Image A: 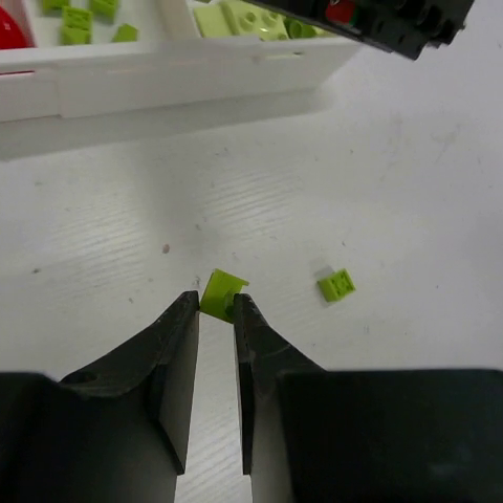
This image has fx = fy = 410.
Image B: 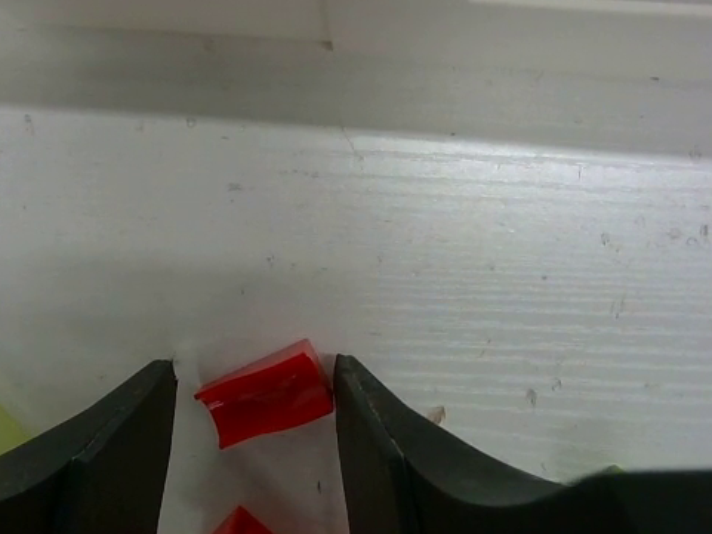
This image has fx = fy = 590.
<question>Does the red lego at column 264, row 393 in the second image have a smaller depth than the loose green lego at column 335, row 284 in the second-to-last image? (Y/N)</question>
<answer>Y</answer>
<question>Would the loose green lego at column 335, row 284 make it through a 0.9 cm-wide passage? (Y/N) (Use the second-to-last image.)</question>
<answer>N</answer>
